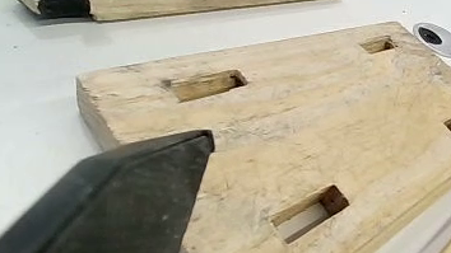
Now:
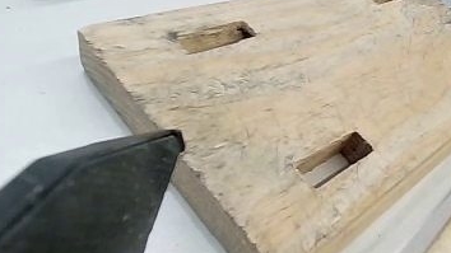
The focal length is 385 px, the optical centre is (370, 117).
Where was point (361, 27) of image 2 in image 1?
[351, 77]
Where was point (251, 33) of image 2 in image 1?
[243, 82]
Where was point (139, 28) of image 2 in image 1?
[135, 76]
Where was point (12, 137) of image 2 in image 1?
[4, 178]
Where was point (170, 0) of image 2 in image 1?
[171, 43]
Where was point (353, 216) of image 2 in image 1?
out of view
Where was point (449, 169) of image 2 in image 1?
[426, 223]
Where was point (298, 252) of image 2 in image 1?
out of view
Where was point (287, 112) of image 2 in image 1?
[268, 164]
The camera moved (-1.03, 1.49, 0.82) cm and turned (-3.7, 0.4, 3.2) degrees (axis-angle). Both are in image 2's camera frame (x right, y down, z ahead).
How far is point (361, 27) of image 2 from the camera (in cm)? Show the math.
Same point in image 1: (351, 77)
Lens distortion: small
Without the rotation = (351, 77) rotated by (3.7, -0.4, -3.2) degrees = (345, 53)
Disparity in y = 53 − 27 = 26 px
Pixels from centre = 53 − 117 = -64 px
Depth = (focal length × move down − pixels from centre × move ahead) / disparity = (385 × 1.49 − (-64) × 0.82) / 26 = (573.65 − (-52.48)) / 26 = 626.13 / 26 = 24.1 cm
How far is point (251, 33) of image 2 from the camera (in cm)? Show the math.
Same point in image 1: (243, 82)
Lens distortion: small
Without the rotation = (243, 82) rotated by (3.7, -0.4, -3.2) degrees = (237, 64)
Disparity in y = 64 − 33 = 31 px
Pixels from centre = 64 − 117 = -53 px
Depth = (focal length × move down − pixels from centre × move ahead) / disparity = (385 × 1.49 − (-53) × 0.82) / 31 = (573.65 − (-43.46)) / 31 = 617.11 / 31 = 19.9 cm
